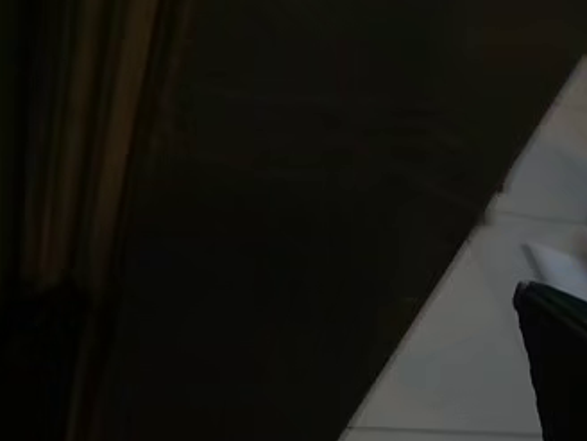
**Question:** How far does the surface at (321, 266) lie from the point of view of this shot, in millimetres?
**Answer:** About 100 millimetres from the camera.

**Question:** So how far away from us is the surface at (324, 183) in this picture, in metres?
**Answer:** Estimated at 0.090 metres.

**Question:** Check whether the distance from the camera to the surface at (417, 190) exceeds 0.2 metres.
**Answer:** no

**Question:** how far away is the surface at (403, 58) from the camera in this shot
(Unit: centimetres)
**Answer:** The camera is 8.2 centimetres from the surface at (403, 58).

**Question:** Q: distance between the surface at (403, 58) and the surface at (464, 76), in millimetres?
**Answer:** Roughly 8 millimetres.

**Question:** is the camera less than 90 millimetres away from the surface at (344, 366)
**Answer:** no

